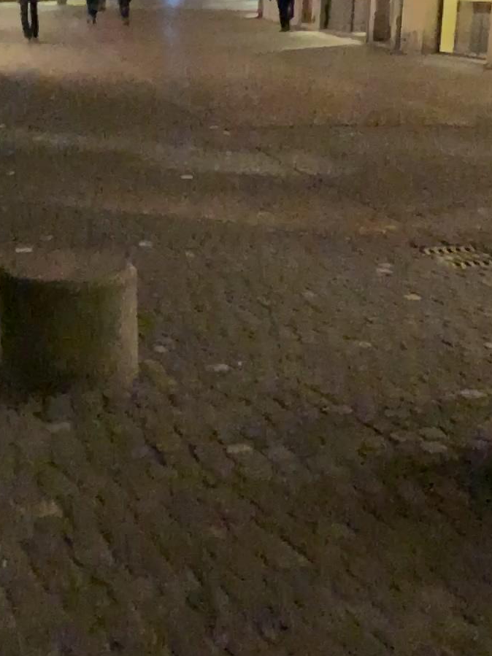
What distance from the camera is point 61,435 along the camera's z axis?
3575 millimetres

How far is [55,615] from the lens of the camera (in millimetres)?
2521

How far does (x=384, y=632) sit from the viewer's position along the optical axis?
2.48m

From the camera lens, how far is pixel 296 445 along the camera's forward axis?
3.55 metres

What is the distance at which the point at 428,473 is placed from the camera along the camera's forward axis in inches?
133

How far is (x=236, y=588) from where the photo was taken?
2.66 metres
